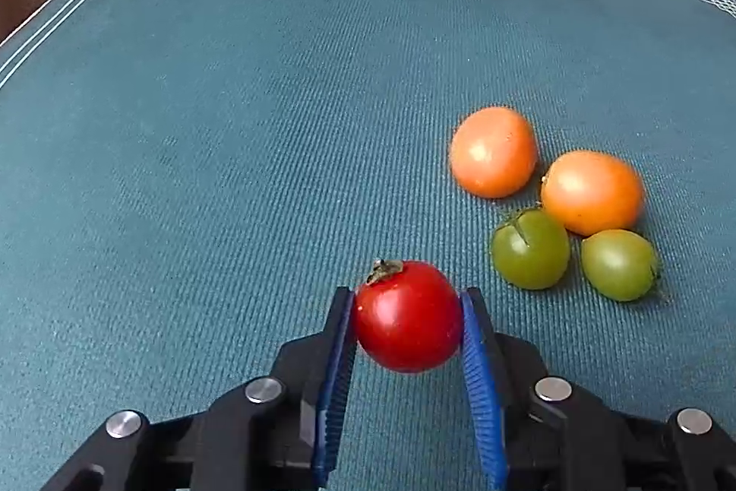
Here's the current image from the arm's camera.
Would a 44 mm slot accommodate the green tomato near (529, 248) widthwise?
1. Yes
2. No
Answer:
1
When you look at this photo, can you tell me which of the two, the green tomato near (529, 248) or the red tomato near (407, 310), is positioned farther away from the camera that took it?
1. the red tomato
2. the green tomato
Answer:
2
